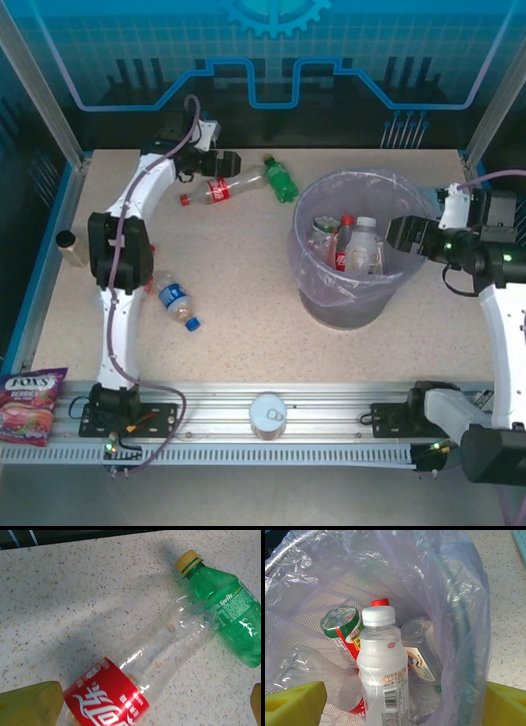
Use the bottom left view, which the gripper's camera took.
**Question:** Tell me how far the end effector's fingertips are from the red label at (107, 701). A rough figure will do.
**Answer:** About 63 mm

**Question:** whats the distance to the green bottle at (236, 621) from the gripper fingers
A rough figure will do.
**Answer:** About 148 mm

